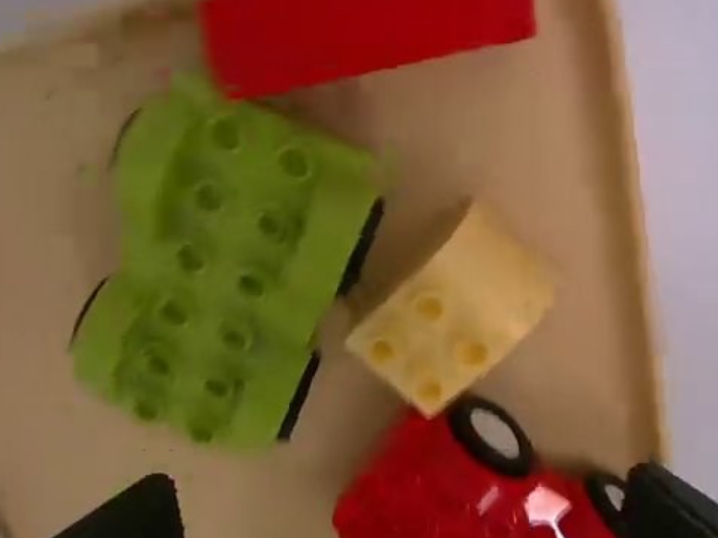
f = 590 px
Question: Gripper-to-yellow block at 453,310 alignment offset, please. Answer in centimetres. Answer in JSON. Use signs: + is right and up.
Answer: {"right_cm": 1.3, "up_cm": 0.6}

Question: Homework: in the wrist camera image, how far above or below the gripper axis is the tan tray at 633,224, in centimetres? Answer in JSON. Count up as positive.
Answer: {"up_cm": 2.2}

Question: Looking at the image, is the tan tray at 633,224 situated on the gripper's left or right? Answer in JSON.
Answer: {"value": "right"}

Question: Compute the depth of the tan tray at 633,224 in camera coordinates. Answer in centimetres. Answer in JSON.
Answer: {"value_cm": 15.0}

